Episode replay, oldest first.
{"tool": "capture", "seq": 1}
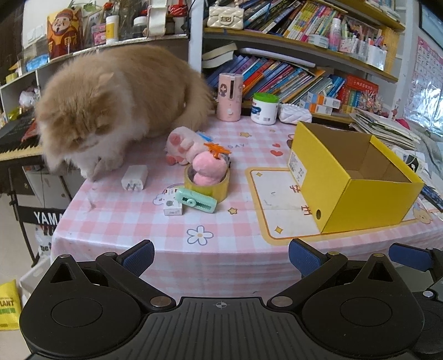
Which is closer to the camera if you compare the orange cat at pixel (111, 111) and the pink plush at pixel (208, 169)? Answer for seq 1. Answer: orange cat
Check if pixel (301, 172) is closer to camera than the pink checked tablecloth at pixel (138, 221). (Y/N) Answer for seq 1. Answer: N
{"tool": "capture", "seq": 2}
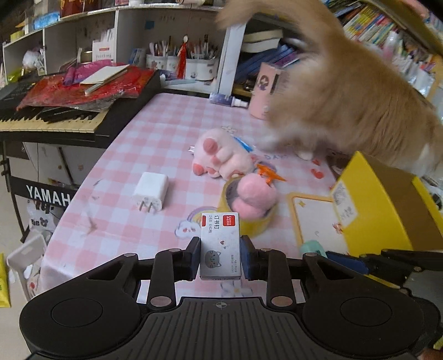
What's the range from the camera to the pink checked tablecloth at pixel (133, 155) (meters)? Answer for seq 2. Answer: 0.376
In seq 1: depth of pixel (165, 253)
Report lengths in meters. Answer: 0.291
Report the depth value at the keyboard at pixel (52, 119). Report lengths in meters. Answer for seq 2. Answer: 0.385
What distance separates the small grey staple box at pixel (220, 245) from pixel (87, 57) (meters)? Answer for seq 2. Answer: 0.994
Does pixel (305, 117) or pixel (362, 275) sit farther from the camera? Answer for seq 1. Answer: pixel (305, 117)
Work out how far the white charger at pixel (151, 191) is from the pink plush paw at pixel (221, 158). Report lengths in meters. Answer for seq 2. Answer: 0.121
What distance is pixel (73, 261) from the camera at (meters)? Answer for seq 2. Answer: 0.213
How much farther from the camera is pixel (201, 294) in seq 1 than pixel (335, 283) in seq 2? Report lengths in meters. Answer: 0.305
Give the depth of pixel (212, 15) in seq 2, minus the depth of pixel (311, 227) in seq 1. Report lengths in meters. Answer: 0.295
